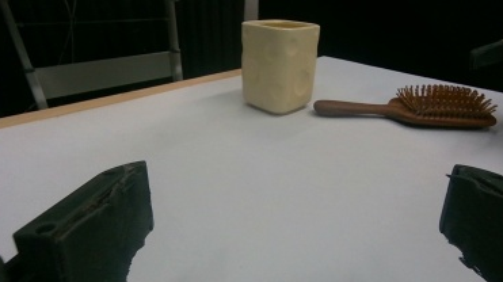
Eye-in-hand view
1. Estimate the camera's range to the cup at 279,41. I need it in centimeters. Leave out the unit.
34.6
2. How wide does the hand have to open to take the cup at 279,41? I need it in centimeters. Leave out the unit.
9.9
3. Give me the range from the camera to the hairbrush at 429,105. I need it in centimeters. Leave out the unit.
38.5
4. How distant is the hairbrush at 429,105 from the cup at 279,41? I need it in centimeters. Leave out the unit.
21.2
